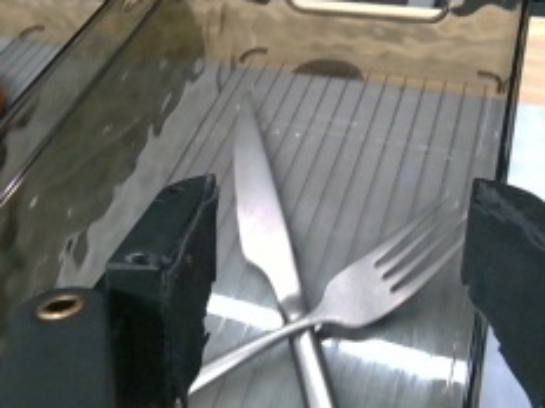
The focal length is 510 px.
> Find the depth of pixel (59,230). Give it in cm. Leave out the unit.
19.9
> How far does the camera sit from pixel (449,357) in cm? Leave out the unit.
18.7
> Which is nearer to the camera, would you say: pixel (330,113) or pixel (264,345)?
pixel (264,345)
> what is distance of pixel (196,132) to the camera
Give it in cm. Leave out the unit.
27.5
